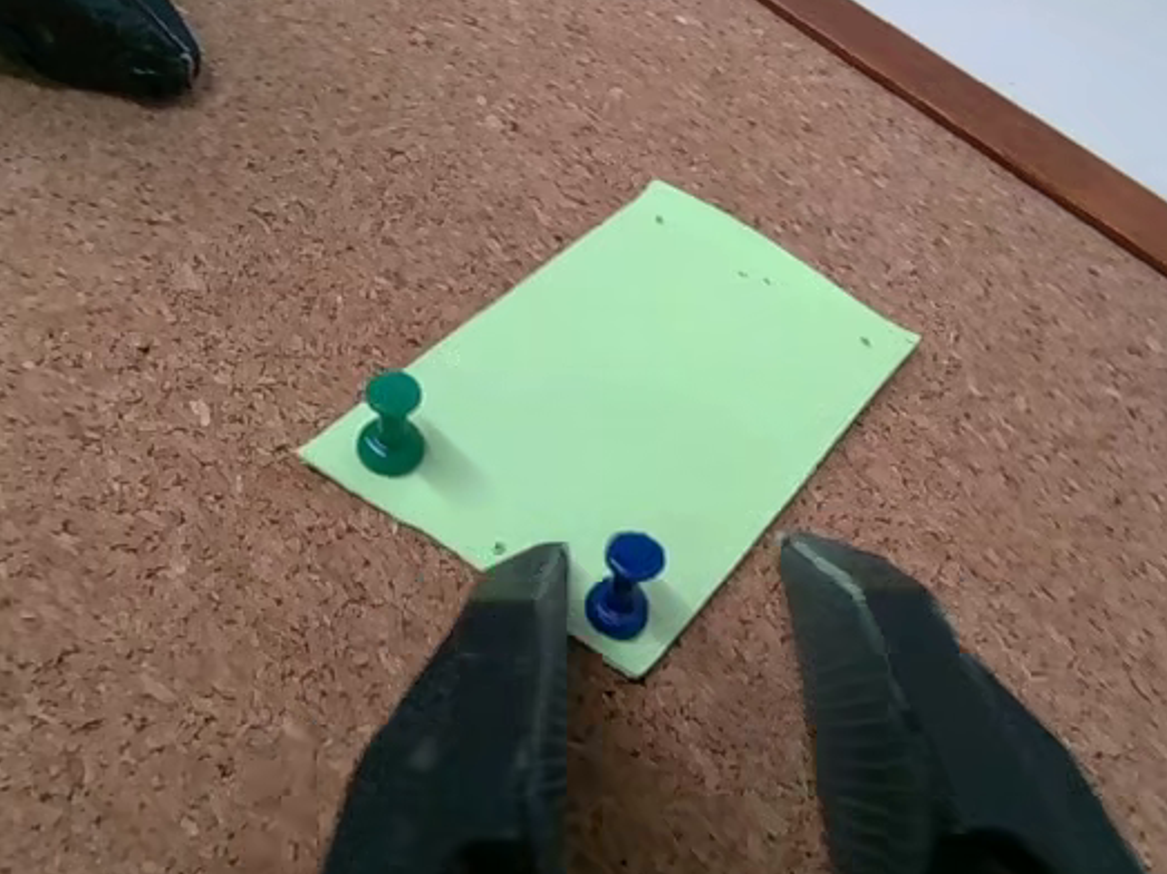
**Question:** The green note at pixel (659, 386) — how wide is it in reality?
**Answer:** Maybe 0.052 m.

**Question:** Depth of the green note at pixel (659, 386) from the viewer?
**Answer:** Its depth is about 0.126 m.

